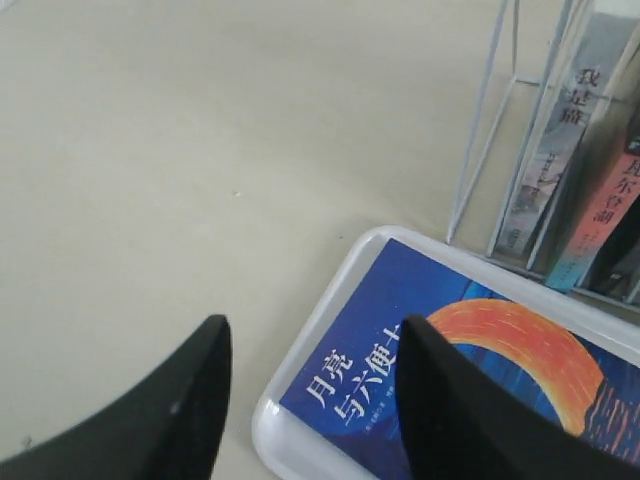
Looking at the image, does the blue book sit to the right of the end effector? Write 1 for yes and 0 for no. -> 1
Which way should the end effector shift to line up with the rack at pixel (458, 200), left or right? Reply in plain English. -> Horizontally, the rack at pixel (458, 200) is offset from the gripper to the right.
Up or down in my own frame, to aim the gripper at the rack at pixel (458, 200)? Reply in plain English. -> In the gripper's own frame, the vertical direction toward the rack at pixel (458, 200) is down.
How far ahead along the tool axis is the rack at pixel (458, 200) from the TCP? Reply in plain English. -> Projected onto the approach axis, the distance from the fingertips to the rack at pixel (458, 200) comes to 0.281 m.
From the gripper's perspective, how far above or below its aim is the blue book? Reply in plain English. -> The vertical component of the blue book's offset from the gripper axis, in the wrist image, is 0.132 m down.
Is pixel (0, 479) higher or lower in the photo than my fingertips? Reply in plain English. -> Pixel (0, 479) is lower in the photo.
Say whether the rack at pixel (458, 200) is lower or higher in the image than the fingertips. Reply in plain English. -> The rack at pixel (458, 200) is higher in the image.
